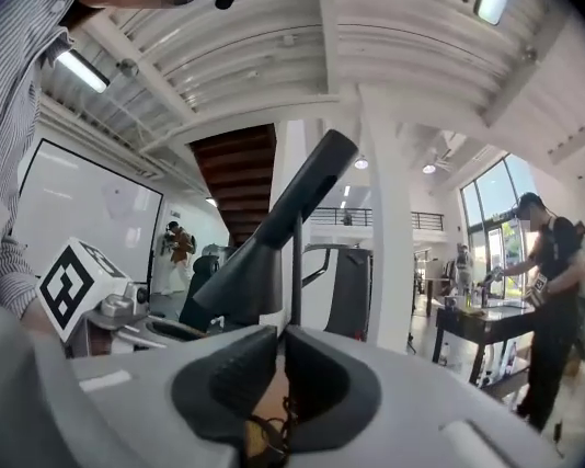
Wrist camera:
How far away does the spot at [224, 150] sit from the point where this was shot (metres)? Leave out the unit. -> 2.170
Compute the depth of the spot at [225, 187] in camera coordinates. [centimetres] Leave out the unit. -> 267.1
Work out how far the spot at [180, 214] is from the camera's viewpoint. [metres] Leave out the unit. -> 3.535
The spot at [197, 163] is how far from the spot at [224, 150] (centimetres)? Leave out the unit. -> 51.1
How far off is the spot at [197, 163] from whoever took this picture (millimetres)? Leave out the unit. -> 2273
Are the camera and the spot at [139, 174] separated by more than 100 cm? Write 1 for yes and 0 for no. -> 1
